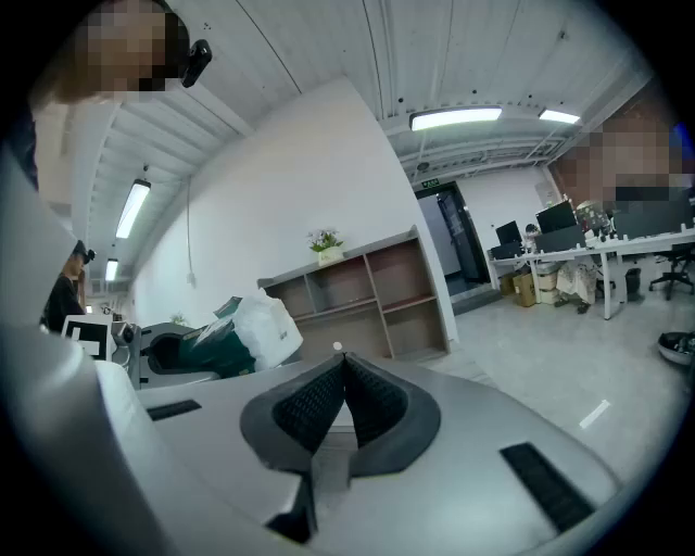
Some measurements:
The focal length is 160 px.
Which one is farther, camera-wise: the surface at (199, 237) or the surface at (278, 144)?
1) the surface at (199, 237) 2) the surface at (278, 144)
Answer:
1
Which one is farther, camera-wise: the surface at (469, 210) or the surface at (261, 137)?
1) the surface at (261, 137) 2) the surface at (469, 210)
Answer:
2
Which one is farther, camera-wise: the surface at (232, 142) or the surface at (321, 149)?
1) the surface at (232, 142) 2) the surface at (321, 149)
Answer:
1
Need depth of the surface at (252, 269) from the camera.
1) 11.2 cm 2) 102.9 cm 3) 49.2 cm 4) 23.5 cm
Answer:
2
